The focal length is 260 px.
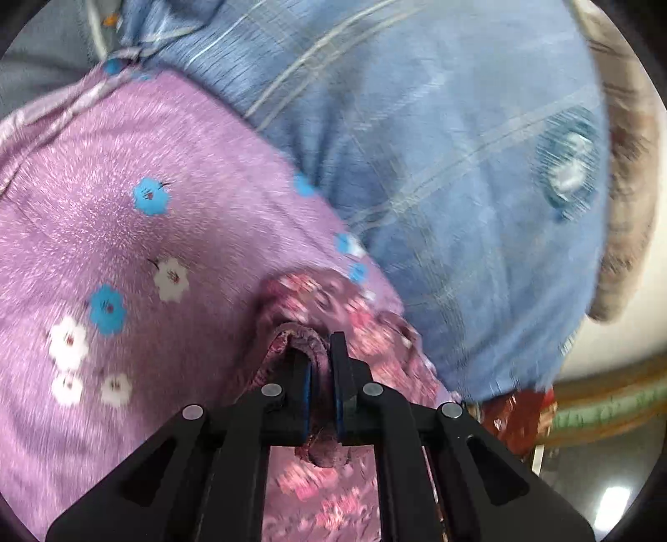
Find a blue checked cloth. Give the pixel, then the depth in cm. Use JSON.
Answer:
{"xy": [438, 167], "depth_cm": 18.8}

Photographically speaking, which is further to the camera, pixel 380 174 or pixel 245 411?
pixel 380 174

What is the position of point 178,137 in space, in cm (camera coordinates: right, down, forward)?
(-11.0, -10.4, 14.9)

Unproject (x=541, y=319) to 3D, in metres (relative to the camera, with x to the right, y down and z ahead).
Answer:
(0.373, 0.074, 0.322)

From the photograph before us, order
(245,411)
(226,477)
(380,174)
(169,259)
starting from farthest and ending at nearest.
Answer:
(380,174) > (169,259) > (245,411) > (226,477)

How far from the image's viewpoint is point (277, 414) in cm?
7.1

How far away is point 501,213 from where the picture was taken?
19.6 cm

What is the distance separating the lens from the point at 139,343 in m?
0.122

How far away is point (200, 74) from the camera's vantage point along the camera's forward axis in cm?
14.8

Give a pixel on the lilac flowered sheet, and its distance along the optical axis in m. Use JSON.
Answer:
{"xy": [125, 250], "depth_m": 0.120}

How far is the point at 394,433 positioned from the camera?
5.7cm

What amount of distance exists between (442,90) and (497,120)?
50mm

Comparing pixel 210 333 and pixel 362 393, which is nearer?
pixel 362 393

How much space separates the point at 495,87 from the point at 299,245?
0.705 feet

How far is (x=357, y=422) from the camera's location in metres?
0.068

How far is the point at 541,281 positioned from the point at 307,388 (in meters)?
0.356

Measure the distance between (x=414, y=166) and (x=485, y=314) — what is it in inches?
9.94

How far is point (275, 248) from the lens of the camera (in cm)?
20.7

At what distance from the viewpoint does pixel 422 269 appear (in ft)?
0.930
